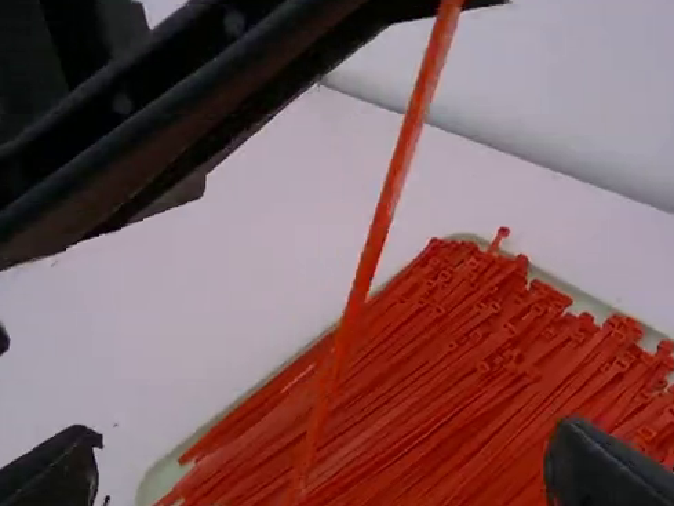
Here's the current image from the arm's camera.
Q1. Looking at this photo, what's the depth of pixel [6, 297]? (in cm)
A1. 67.0 cm.

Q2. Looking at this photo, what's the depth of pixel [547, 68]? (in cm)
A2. 52.7 cm.

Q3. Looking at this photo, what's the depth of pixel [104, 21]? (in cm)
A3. 7.5 cm.

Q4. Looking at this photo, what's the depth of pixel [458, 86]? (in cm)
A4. 64.0 cm.

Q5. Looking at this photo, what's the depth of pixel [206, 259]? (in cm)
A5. 61.1 cm.

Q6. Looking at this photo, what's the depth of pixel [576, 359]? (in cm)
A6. 39.6 cm.

